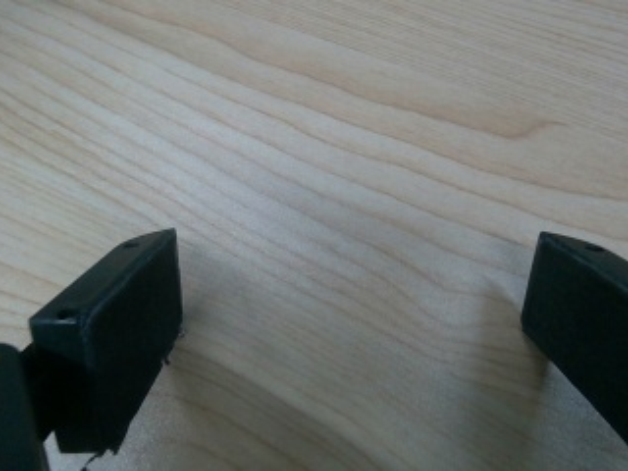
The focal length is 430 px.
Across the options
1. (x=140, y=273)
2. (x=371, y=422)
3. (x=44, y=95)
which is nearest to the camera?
(x=140, y=273)

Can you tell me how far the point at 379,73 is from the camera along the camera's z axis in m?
0.140

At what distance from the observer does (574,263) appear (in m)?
0.077

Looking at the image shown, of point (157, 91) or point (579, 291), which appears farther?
point (157, 91)

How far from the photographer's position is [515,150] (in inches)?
4.98

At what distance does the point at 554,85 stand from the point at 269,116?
92mm

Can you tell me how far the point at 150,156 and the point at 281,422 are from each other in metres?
0.083

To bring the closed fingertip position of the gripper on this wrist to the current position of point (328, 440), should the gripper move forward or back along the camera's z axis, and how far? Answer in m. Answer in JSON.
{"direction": "back", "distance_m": 0.019}

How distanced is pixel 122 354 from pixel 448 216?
86mm

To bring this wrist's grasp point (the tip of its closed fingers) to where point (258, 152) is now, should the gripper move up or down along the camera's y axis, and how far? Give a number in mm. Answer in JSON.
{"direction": "up", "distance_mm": 31}

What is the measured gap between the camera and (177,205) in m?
0.118

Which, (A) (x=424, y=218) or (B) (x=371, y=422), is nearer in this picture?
(B) (x=371, y=422)

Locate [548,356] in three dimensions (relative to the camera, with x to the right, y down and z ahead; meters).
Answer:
(0.049, 0.025, 0.090)

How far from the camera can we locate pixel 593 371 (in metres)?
0.073

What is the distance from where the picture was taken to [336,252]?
4.40 inches

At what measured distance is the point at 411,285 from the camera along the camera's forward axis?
108mm

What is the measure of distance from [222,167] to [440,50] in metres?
0.085

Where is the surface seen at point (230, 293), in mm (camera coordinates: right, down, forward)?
(-21, 14, 107)

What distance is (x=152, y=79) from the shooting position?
13.9 centimetres

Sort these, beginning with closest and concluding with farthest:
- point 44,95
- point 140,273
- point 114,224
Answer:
point 140,273, point 114,224, point 44,95

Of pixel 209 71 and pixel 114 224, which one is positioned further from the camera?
pixel 209 71

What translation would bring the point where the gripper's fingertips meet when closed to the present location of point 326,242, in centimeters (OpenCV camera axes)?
(-0.4, -0.5, 0.0)

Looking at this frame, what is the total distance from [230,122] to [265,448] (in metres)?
0.091

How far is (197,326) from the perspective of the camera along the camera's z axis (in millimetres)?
103

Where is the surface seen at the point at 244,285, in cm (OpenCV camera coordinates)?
(-1.8, 1.3, 10.8)

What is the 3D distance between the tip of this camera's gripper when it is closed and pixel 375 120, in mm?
47

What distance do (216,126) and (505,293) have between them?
0.308ft
